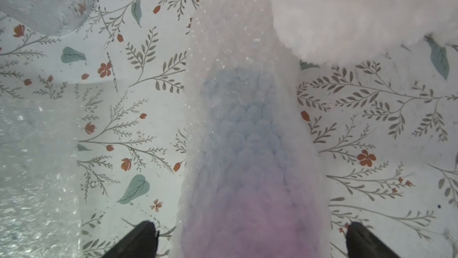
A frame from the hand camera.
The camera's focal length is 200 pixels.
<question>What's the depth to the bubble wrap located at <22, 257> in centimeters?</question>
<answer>It's about 19.6 cm away.</answer>
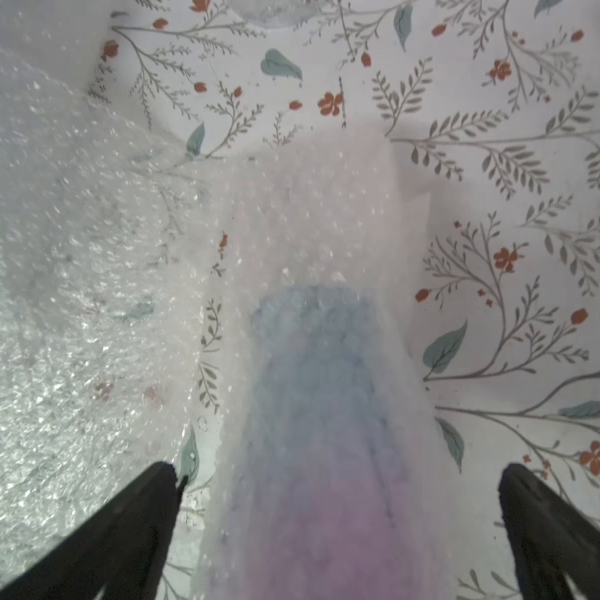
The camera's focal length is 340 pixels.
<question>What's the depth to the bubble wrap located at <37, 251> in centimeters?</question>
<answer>It's about 22.5 cm away.</answer>
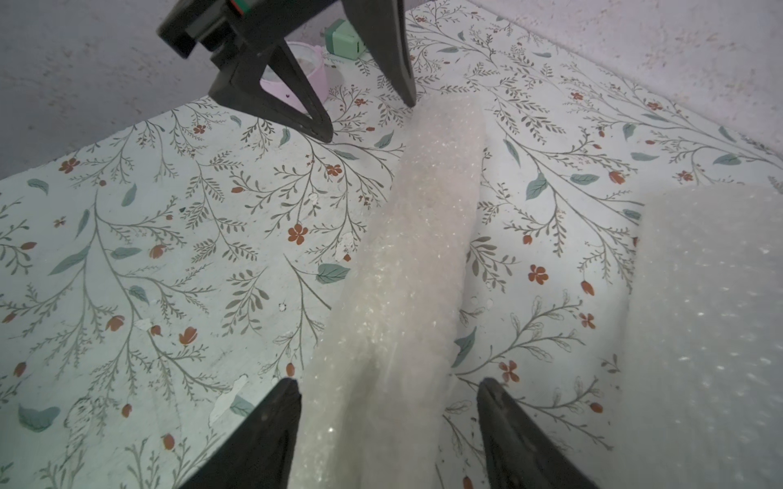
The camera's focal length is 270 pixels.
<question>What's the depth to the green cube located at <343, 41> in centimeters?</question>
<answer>It's about 36.2 cm away.</answer>
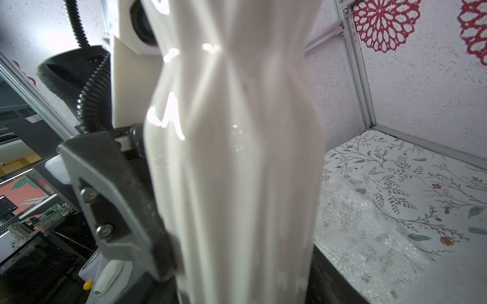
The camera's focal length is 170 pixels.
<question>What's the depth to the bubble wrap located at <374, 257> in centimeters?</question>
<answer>It's about 33.9 cm away.</answer>
